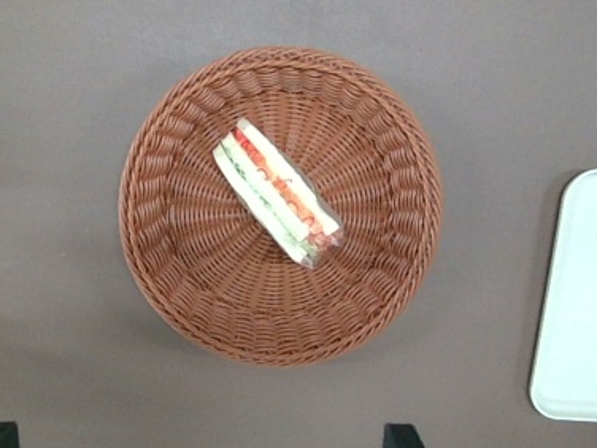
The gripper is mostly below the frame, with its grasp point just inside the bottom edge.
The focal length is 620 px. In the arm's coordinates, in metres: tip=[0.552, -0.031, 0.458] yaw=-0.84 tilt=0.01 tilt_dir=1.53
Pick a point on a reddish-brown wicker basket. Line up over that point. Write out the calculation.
Reddish-brown wicker basket: at (207, 266)
Spot straight below the gripper: (240, 216)
Gap right in the image ≈ -0.033 m
Gap up in the image ≈ -0.049 m
Image right, in the arm's axes = (cos(yaw), sin(yaw)) = (cos(-0.84), sin(-0.84)) = (0.667, -0.745)
Image up, in the arm's axes = (-sin(yaw), cos(yaw)) = (0.745, 0.667)
Move = gap right × image right + gap up × image up = -0.033 × (0.667, -0.745) + (-0.049) × (0.745, 0.667) = (-0.059, -0.008) m
New position = tip + move = (0.552, -0.031) + (-0.059, -0.008) = (0.493, -0.039) m
Distance to move = √((-0.059)² + (-0.008)²) = 0.060 m
Lined up before the move (within 0.02 m)? 0.060 ≥ 0.02, so no
